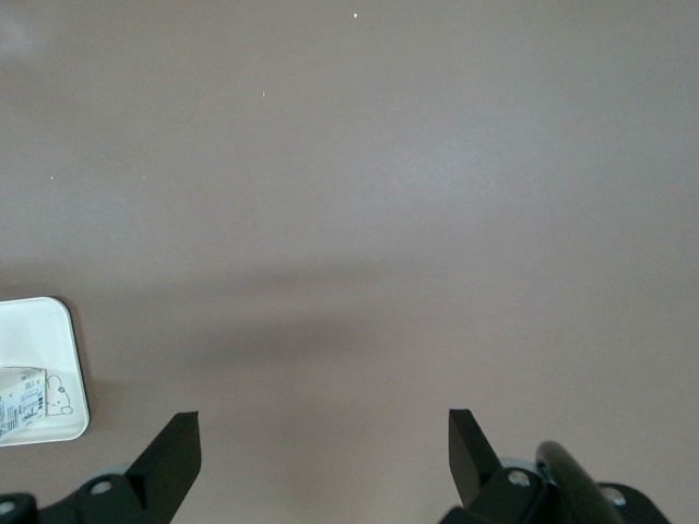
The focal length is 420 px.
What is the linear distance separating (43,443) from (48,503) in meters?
0.101

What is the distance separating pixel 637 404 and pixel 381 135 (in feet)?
1.687

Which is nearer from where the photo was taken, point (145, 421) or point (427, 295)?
point (427, 295)

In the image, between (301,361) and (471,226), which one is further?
(301,361)

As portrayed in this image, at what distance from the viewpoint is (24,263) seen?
24.09 inches

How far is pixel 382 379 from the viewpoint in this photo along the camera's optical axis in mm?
603

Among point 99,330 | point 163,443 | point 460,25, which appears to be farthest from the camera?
point 99,330

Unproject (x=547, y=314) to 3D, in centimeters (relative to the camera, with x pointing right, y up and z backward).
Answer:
(26.7, -7.0, -57.6)

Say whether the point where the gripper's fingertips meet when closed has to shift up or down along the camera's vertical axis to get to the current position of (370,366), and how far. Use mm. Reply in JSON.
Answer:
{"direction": "down", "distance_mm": 86}

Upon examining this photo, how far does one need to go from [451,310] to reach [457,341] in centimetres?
4.5

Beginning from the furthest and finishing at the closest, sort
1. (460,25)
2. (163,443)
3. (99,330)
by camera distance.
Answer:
(99,330)
(460,25)
(163,443)

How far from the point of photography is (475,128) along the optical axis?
0.548m

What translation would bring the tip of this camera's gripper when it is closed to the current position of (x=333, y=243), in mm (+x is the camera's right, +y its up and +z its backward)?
(-15, 87, -417)

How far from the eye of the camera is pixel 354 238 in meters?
0.578

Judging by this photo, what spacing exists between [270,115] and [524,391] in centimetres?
51.8

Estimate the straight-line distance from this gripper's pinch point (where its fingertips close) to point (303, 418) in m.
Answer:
0.489

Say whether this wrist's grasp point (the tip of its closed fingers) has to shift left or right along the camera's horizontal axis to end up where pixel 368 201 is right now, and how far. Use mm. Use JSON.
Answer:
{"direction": "right", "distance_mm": 33}

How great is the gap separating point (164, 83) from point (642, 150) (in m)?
0.635

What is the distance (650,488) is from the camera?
0.601 metres

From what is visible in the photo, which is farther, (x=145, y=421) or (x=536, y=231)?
(x=145, y=421)

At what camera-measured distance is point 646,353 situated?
57.5 centimetres

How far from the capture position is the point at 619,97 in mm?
532

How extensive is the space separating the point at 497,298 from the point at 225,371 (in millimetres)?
401

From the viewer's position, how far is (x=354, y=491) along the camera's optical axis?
63.0 cm

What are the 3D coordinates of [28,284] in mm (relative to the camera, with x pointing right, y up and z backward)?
(-476, -30, -616)

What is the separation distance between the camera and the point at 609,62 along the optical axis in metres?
0.528

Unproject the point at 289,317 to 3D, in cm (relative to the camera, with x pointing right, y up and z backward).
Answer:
(-8.8, -7.6, -59.9)
